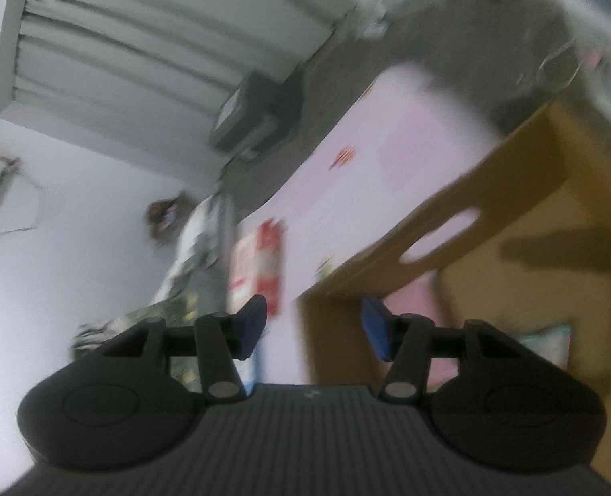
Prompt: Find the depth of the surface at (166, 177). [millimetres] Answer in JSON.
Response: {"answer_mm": 2609}

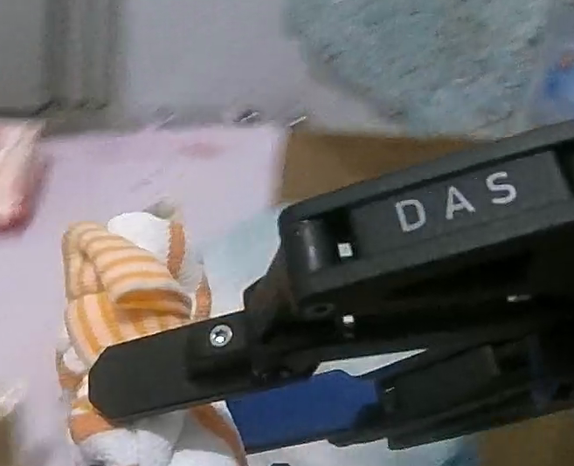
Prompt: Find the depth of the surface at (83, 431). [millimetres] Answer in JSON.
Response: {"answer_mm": 133}

